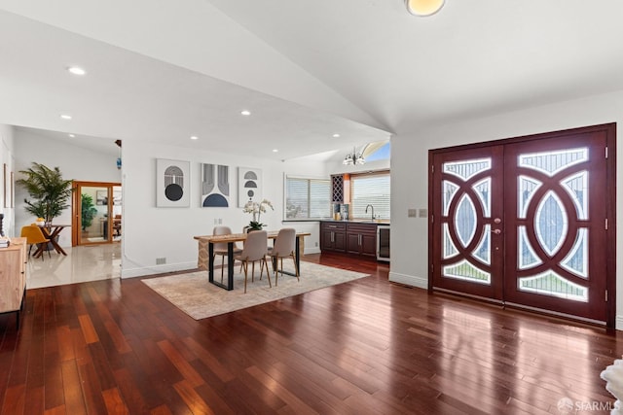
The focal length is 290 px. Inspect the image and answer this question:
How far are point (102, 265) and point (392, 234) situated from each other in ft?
19.7

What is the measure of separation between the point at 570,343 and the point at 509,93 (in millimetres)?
2530

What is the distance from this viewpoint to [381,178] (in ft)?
24.9

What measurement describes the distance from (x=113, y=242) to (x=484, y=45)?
11404 mm

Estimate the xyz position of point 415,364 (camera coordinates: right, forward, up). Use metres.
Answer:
(0.82, 2.31, -1.24)

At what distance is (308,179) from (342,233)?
183 centimetres

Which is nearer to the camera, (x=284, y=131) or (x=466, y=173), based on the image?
(x=466, y=173)

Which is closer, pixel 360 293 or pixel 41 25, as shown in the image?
pixel 41 25

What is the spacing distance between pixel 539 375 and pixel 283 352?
6.42 feet

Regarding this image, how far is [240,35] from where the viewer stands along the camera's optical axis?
272cm

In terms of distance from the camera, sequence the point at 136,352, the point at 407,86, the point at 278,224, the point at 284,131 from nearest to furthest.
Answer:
the point at 136,352
the point at 407,86
the point at 284,131
the point at 278,224

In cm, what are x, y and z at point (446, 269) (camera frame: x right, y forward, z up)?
(194, 424, -90)

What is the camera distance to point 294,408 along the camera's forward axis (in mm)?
1812

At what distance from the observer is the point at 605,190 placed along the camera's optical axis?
10.00ft

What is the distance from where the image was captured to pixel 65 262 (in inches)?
261

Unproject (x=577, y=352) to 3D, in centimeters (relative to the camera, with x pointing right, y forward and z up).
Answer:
(230, 254, -125)

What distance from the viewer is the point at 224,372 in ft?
7.22

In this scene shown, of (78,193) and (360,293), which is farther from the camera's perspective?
(78,193)

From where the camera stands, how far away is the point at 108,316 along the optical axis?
334 centimetres

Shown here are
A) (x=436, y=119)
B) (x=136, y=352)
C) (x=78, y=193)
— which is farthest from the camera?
(x=78, y=193)

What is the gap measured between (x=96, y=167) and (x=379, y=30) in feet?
34.1

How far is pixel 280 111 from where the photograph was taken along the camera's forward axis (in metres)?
3.75

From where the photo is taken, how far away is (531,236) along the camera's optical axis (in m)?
3.51
